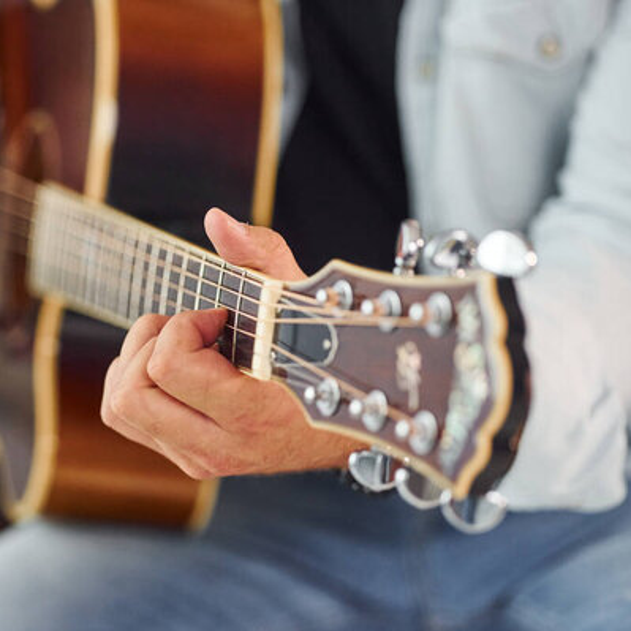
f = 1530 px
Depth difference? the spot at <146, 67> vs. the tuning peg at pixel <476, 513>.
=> 11.3 inches.
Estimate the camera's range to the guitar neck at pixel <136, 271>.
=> 25.9 inches.
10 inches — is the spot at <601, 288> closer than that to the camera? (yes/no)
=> No.
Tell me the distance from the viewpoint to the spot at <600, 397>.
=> 25.0 inches.
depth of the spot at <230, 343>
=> 22.8 inches.
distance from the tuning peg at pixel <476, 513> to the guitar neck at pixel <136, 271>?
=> 7.1 inches.
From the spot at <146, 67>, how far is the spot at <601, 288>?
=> 12.4 inches.
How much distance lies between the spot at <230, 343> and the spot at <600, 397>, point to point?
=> 6.6 inches.
